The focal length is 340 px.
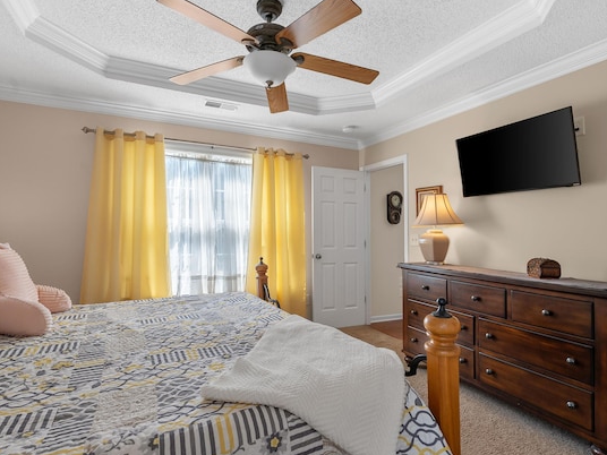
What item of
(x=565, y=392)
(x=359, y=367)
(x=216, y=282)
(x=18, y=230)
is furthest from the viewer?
(x=216, y=282)

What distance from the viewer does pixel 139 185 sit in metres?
3.39

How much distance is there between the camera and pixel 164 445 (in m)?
0.85

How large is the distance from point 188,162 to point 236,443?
3272 mm

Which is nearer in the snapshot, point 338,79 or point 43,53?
point 43,53

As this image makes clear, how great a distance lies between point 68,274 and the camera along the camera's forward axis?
3.16 metres

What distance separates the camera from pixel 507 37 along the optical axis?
225 centimetres

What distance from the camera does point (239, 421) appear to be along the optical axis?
942 mm

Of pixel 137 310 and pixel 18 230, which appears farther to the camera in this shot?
pixel 18 230

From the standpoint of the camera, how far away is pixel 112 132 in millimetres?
3311

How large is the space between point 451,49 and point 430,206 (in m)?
1.31

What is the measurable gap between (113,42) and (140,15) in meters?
0.46

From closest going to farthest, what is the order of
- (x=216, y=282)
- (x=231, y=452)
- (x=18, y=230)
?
(x=231, y=452) → (x=18, y=230) → (x=216, y=282)

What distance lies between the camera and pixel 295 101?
11.4 ft

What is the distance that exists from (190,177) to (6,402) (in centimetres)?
292

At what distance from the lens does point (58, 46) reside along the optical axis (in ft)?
7.83

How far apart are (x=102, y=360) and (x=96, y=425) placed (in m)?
0.55

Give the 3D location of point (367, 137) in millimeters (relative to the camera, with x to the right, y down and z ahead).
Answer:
(839, -1179, 4513)

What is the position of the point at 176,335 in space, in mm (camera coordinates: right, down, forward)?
(-638, 542, 1697)

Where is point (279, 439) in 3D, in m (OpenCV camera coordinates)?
(-0.07, 0.60, 0.96)

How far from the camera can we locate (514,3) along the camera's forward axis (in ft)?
6.84

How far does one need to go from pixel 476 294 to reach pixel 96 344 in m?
2.45
